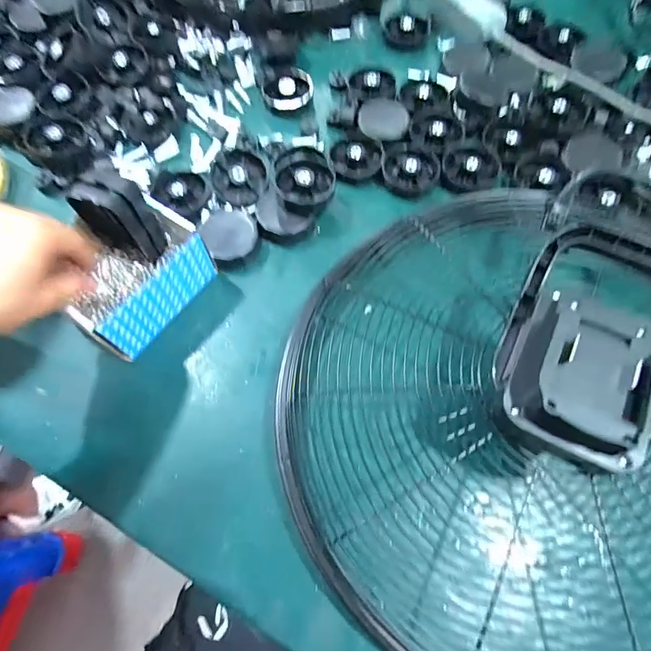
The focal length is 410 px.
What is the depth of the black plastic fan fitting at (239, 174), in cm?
47.9
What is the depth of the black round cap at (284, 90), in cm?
55.6
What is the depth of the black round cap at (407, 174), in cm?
49.6
